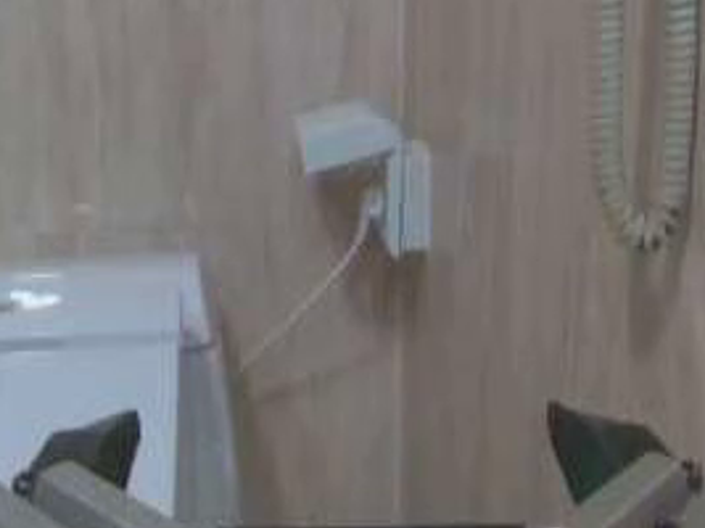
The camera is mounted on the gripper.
Q1. Say whether the spot at (450,281) sits closer to the lens than the spot at (257,439) does. (yes/no)
A1. Yes.

Q2. What is the Euclidean distance between the spot at (120,170) and the spot at (135,17)?
A2. 14.2 centimeters.

Q3. In terms of distance to the camera, which is greater: the spot at (17,370) or the spot at (30,133)?
A3. The spot at (30,133).

